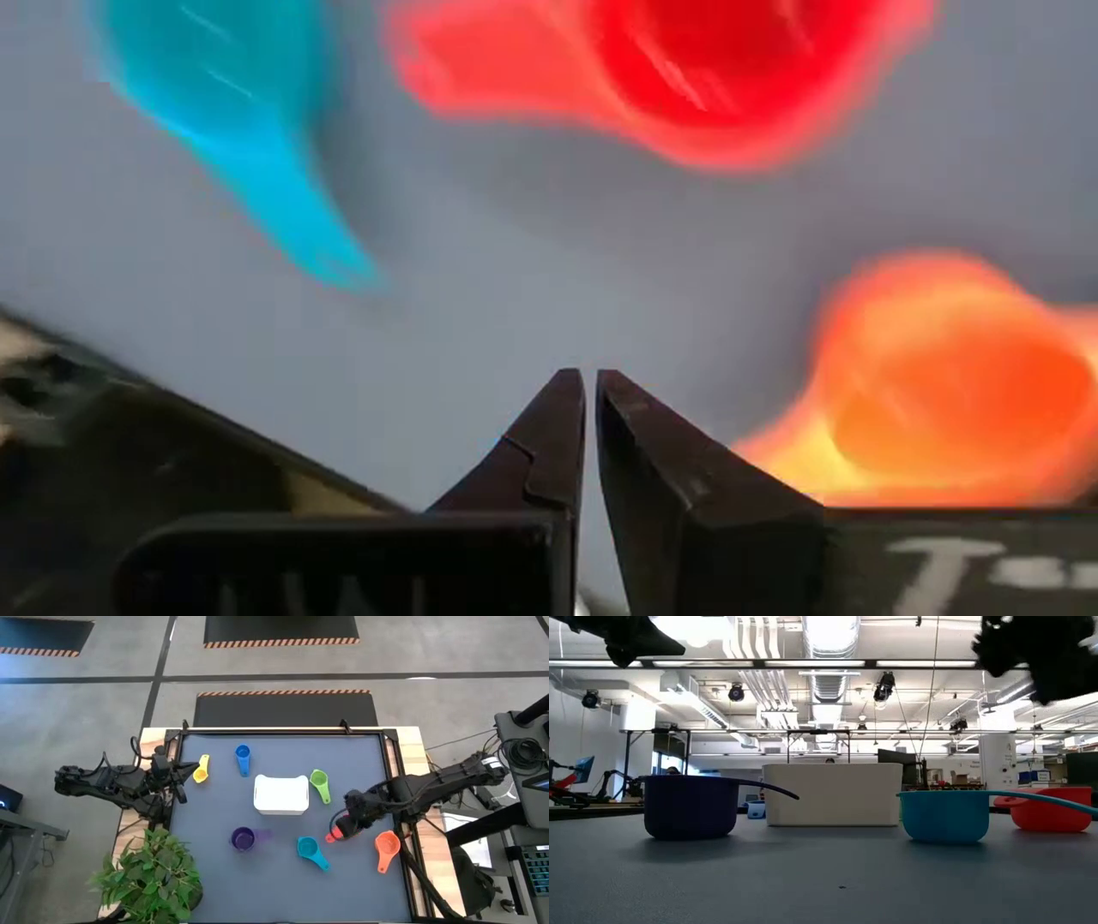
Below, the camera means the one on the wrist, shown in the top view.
the depth at the orange cup at (935, 386), in mm? Leave out the unit. Answer: 199
lateral offset of the orange cup at (935, 386) from the gripper fingers, in mm? Leave out the unit. Positive means right. Answer: 132
